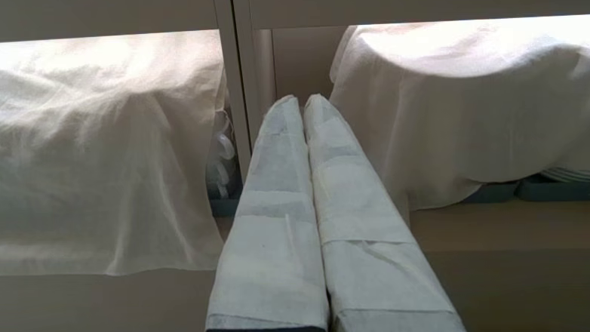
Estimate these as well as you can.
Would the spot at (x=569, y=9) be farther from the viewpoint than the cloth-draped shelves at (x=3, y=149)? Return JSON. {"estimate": false}
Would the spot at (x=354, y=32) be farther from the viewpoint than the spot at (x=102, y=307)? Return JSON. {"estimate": false}
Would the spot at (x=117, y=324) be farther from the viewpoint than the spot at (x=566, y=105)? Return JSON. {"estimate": true}
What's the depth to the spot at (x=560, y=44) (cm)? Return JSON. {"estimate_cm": 67.8}
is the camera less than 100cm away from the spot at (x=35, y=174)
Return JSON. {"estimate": true}
